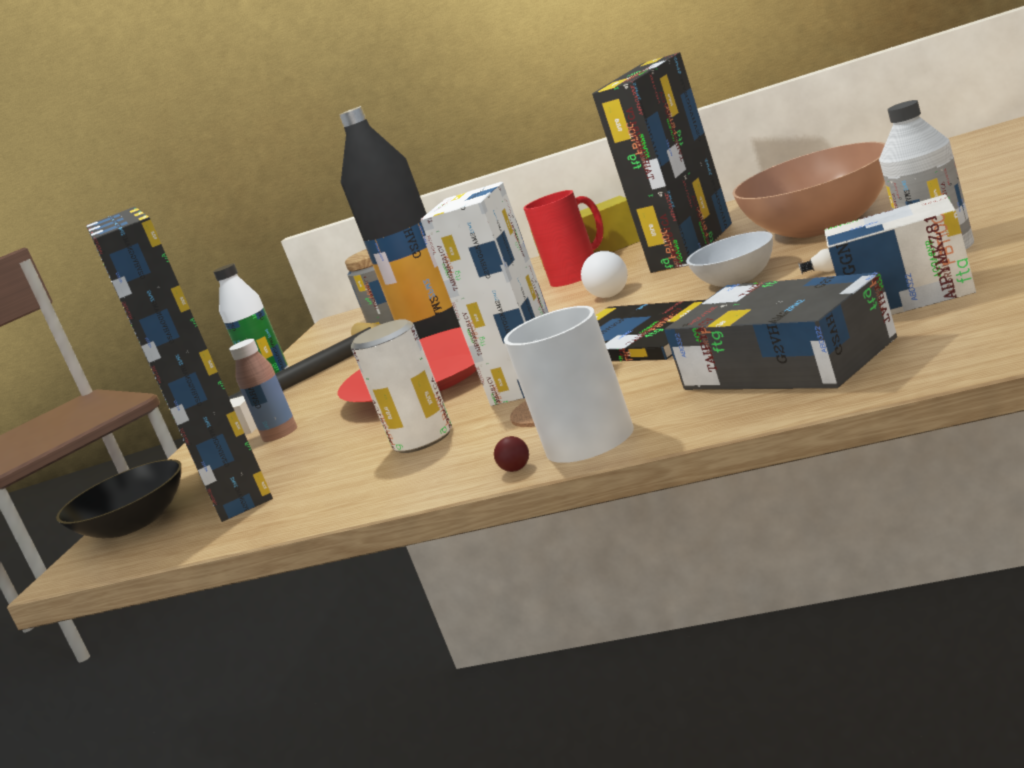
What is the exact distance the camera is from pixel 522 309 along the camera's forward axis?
4.332 feet

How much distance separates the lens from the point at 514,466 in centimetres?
115.0

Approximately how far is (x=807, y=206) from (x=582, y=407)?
50.8 cm

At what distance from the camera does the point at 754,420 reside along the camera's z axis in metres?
1.084

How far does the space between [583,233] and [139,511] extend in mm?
697

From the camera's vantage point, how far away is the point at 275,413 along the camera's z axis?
1517mm

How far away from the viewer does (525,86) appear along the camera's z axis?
3.989 meters

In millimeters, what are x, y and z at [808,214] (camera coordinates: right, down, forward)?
(339, -194, 1492)

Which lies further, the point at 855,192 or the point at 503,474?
the point at 855,192

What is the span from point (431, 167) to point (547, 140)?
1.224 feet

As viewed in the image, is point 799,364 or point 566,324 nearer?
point 799,364

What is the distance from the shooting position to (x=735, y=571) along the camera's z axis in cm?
209.1

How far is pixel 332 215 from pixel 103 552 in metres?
2.903

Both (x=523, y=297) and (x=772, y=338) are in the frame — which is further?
(x=523, y=297)

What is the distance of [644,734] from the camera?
190.8 centimetres

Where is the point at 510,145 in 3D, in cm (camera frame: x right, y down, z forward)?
(-0.5, -74.0, 405.1)

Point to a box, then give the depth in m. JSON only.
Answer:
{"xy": [663, 161], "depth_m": 1.588}

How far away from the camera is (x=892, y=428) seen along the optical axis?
1026 mm

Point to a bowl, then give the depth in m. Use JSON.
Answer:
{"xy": [736, 266], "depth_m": 1.433}
